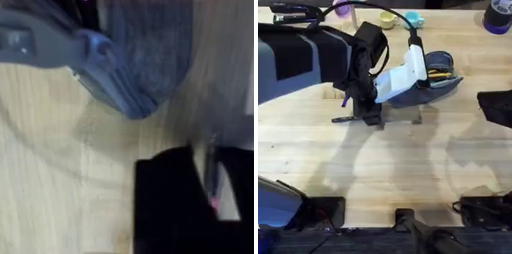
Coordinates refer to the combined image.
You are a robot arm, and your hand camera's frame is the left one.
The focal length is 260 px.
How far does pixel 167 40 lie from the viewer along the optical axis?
125 millimetres

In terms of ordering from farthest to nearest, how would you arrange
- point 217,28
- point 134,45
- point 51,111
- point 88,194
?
point 88,194 → point 51,111 → point 217,28 → point 134,45

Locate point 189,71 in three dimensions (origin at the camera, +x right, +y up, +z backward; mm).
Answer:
(44, 39, -178)

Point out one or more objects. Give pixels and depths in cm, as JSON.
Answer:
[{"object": "pen", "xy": [211, 166], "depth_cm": 20.2}]

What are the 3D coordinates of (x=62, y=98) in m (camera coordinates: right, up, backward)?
(-0.048, 0.021, -0.195)

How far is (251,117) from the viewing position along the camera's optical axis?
0.612 ft

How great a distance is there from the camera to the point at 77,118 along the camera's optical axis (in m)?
0.201

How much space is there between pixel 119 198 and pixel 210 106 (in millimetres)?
111

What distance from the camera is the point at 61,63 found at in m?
0.084

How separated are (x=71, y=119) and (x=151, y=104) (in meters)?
0.083

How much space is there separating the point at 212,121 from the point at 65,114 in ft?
0.369

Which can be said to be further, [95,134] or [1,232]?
[1,232]

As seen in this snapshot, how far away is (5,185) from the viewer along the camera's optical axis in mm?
232

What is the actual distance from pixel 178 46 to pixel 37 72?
0.107 m

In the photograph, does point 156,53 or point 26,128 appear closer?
point 156,53

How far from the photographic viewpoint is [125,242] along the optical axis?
24.4cm

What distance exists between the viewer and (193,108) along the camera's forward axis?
18.8 centimetres

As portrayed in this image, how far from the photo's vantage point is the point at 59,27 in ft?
0.262
